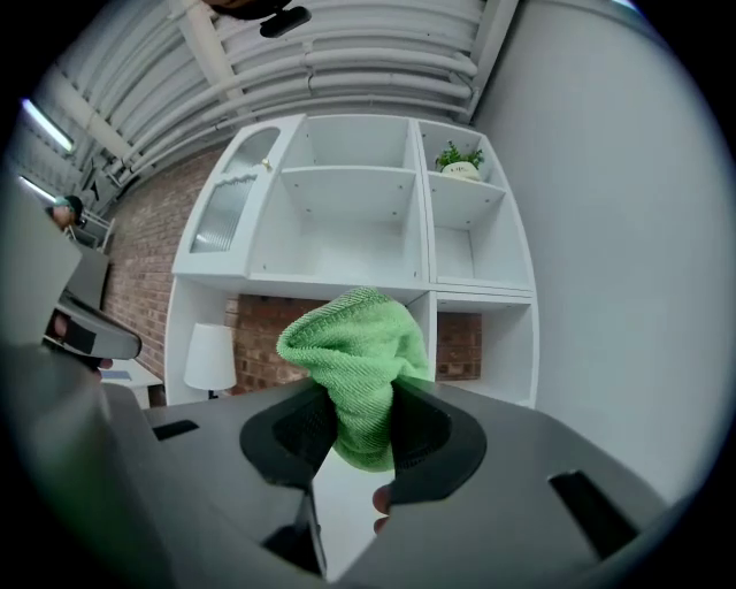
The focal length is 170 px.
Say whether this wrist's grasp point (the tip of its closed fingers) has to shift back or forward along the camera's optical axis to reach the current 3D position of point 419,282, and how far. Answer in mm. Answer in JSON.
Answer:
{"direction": "forward", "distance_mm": 249}

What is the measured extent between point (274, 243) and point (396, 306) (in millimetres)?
487

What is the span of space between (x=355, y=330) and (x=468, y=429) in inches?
2.60

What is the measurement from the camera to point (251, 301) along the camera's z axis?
662 millimetres

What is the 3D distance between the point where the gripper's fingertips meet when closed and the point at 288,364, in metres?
0.64

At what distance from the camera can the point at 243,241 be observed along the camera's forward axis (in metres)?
0.36

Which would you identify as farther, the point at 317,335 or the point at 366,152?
the point at 366,152

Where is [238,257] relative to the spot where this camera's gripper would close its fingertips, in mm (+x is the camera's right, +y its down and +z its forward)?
(-300, -136, 245)

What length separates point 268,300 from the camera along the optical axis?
2.172ft

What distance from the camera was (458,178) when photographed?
1.343ft

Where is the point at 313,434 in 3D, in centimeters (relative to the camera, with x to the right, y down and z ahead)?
(-2.8, 7.2, 7.1)

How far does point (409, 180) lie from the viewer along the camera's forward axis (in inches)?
17.39

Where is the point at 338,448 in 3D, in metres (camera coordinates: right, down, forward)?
(-0.020, 0.104, 0.092)

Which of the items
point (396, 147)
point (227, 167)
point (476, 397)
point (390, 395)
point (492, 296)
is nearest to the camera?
point (476, 397)

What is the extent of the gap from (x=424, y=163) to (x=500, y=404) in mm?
565

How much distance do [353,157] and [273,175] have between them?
1.400 feet

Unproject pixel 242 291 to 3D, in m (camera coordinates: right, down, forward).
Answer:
(-0.468, -0.003, 0.563)

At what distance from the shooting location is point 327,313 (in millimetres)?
92

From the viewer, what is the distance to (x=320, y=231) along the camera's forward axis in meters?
0.64

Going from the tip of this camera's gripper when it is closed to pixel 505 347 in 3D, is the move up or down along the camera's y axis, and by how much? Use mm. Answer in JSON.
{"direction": "down", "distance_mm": 107}

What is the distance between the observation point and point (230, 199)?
0.40 meters

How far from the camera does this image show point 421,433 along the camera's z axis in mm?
67

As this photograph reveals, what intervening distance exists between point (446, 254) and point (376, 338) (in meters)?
0.64

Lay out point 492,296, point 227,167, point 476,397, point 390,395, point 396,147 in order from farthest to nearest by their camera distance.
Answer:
1. point 396,147
2. point 227,167
3. point 492,296
4. point 390,395
5. point 476,397

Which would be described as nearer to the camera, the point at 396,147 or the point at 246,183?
the point at 246,183

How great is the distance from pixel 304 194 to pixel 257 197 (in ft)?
0.57

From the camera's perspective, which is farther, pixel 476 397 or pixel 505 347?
pixel 505 347
